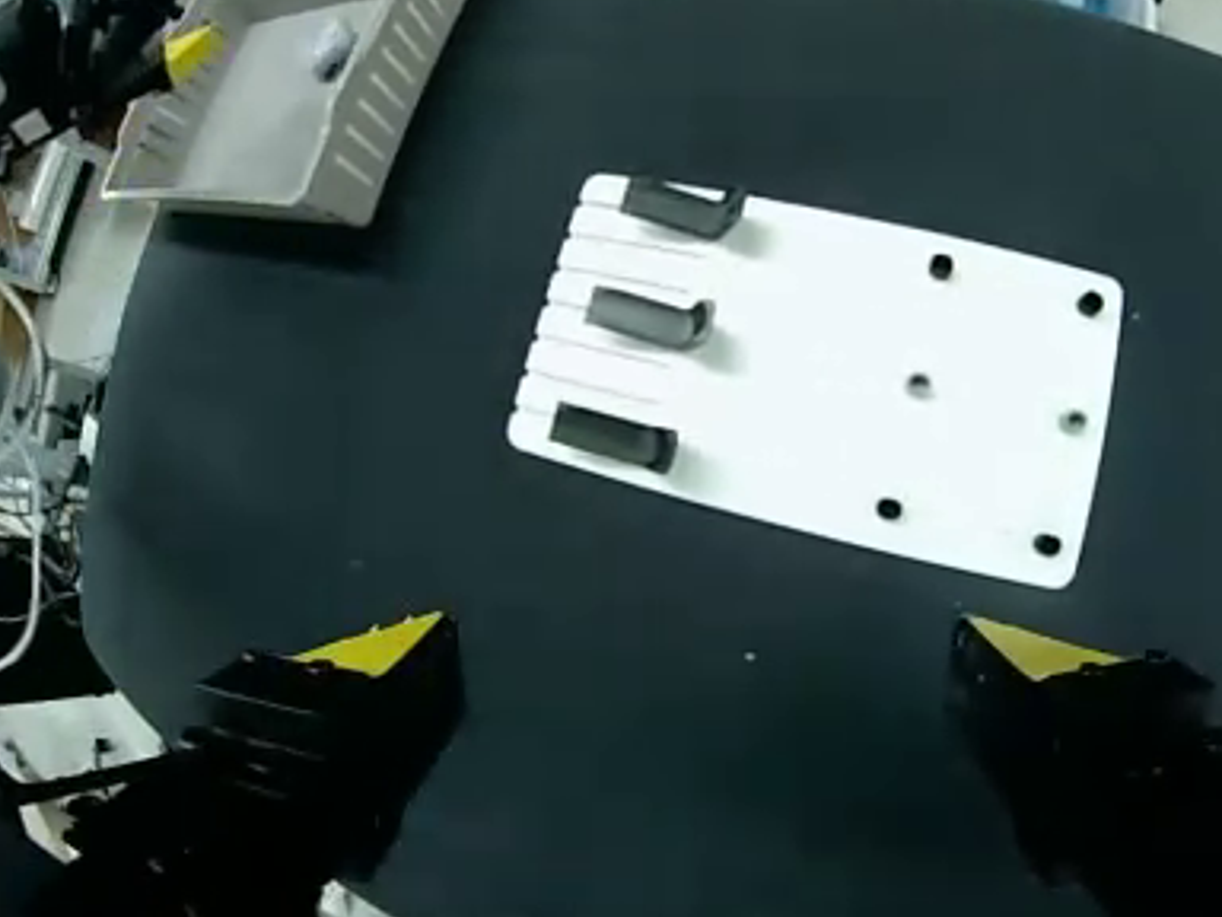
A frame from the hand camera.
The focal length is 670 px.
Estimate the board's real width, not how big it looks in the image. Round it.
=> 16 centimetres
